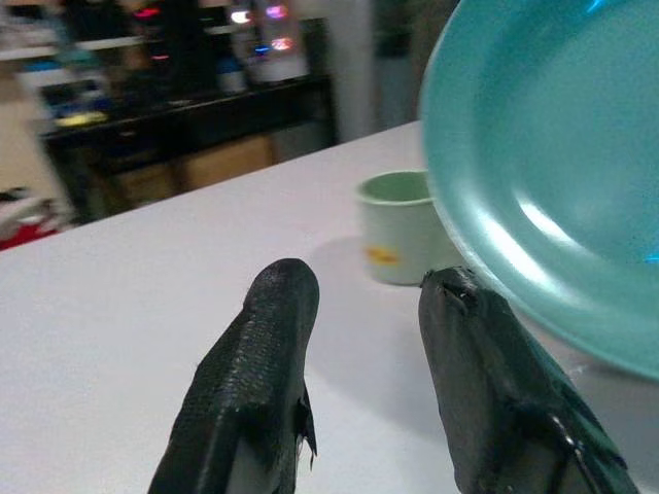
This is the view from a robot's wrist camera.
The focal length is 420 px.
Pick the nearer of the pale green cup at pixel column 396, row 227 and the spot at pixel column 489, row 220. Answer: the spot at pixel column 489, row 220
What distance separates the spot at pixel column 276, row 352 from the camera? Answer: approx. 65 mm
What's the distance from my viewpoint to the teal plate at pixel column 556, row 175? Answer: approx. 205 mm
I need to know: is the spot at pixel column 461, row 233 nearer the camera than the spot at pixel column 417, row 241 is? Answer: yes
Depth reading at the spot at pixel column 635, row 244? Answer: approx. 188 mm
